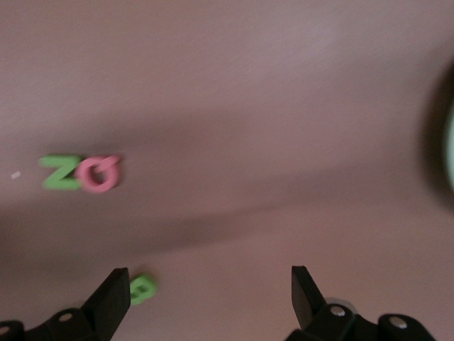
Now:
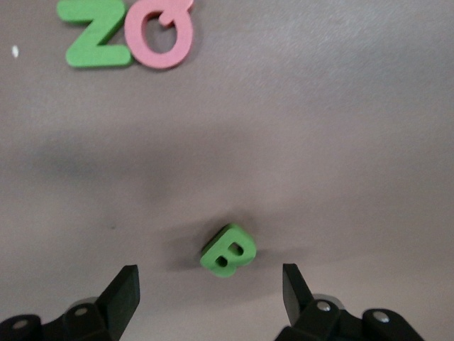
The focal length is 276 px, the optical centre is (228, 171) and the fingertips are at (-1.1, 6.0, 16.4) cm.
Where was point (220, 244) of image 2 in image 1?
[133, 285]
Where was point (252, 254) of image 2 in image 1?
[152, 292]
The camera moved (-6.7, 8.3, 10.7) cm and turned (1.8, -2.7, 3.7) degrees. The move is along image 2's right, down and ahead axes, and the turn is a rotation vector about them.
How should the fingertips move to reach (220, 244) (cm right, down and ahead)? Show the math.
Match in image 1: (133, 285)
Lens distortion: small
With the camera's turn undone = (133, 285) rotated by (-1.8, 2.7, -3.7) degrees = (154, 299)
Parallax in x = 154 − 220 = -66 px
Pixels from centre = 154 − 228 = -74 px
Depth = (focal length × move right − pixels from centre × move ahead) ÷ parallax = (276 × (-6.7) − (-74) × 10.7) ÷ (-66) = (-1849.2 − (-791.8)) ÷ (-66) = -1057.4 ÷ (-66) = 16.0 cm
Right of the camera = (x − centre x) × depth ÷ focal length = (220 − 228) × 16.0 ÷ 276 = -0.5 cm
Down from the camera = (y − centre y) × depth ÷ focal length = (244 − 171) × 16.0 ÷ 276 = 4.2 cm
Offset = (right, down, depth) − fingertips = (-0.5, 4.2, 16.0) − (-1.1, 6.0, 16.4) = (0.6, -1.8, -0.4) cm
Between the fingers? maybe
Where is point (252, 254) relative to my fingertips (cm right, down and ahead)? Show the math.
Match in image 1: (152, 292)
Lens distortion: small
With the camera's turn undone = (152, 292) rotated by (-1.8, 2.7, -3.7) degrees = (173, 305)
Parallax in x = 173 − 252 = -79 px
Pixels from centre = 173 − 228 = -55 px
Depth = (focal length × move right − pixels from centre × move ahead) ÷ parallax = (276 × (-6.7) − (-55) × 10.7) ÷ (-79) = (-1849.2 − (-588.5)) ÷ (-79) = -1260.7 ÷ (-79) = 16.0 cm
Right of the camera = (x − centre x) × depth ÷ focal length = (252 − 228) × 16.0 ÷ 276 = 1.4 cm
Down from the camera = (y − centre y) × depth ÷ focal length = (254 − 171) × 16.0 ÷ 276 = 4.8 cm
Offset = (right, down, depth) − fingertips = (1.4, 4.8, 16.0) − (-1.1, 6.0, 16.4) = (2.5, -1.2, -0.4) cm
Between the fingers? maybe
